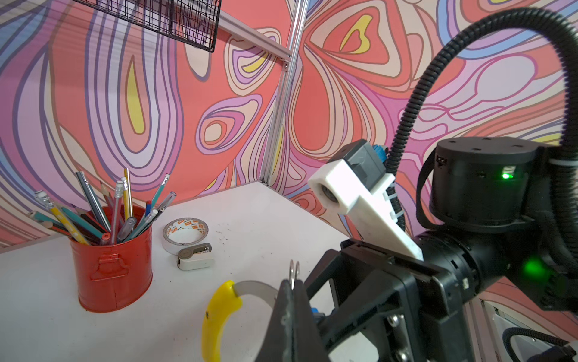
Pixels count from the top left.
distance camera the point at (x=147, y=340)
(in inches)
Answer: 11.0 inches
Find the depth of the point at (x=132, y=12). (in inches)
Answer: 14.7 inches
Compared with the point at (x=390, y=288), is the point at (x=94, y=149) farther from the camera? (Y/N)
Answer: Y
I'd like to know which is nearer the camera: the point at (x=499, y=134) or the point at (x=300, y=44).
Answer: The point at (x=499, y=134)
